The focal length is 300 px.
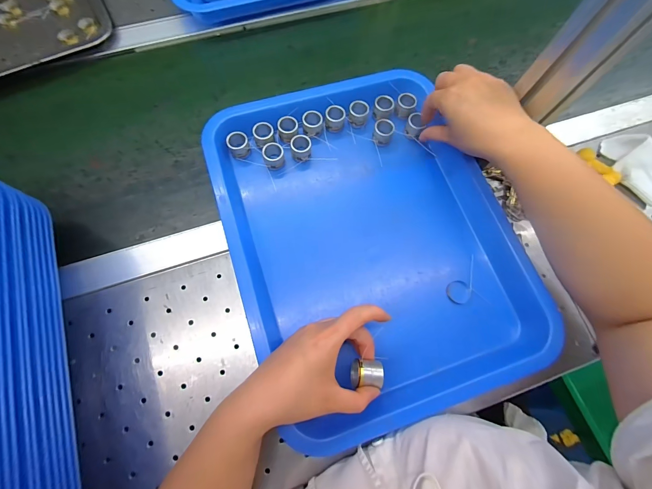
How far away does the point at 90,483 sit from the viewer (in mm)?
277

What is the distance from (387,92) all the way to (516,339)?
32.6cm

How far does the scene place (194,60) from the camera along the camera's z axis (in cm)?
42.8

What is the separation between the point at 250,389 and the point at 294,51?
0.46 m

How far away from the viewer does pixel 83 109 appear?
0.41 m

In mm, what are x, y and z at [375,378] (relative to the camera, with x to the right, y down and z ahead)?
(44, 119, 264)

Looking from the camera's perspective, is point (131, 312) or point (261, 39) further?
point (261, 39)

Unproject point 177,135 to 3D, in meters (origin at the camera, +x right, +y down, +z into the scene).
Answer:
(-0.195, -0.143, 0.389)

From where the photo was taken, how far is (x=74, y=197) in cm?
35.4

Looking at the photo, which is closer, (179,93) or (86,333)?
(86,333)

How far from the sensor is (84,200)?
35.6 centimetres

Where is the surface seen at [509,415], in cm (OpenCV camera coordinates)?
(24.2, 22.5, 39.1)

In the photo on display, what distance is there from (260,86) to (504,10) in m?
0.41

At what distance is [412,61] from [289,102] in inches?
8.52

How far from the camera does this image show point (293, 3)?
1.540 feet

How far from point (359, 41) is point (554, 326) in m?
0.47

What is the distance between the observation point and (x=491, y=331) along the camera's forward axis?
1.043 ft

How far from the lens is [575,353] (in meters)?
0.33

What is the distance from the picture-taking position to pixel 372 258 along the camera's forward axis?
0.35 m

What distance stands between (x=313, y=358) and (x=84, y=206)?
1.088 feet

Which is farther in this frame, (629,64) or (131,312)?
(629,64)

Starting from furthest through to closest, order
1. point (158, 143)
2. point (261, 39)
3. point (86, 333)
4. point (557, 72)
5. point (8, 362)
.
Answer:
1. point (261, 39)
2. point (158, 143)
3. point (86, 333)
4. point (557, 72)
5. point (8, 362)

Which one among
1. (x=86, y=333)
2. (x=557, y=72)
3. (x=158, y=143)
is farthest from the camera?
(x=158, y=143)
